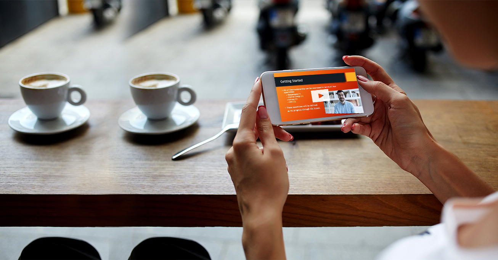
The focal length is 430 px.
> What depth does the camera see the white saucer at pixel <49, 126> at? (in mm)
696 mm or so.
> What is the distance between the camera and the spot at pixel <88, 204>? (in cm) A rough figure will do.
It's roughly 56 cm from the lens.
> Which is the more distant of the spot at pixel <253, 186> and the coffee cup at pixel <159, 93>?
The coffee cup at pixel <159, 93> is further.
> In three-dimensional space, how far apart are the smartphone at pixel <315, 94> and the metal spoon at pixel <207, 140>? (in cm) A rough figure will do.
It's about 17 cm.
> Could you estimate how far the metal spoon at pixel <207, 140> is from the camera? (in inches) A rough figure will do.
25 in or so.
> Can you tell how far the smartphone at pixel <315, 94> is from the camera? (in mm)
Its depth is about 596 mm.
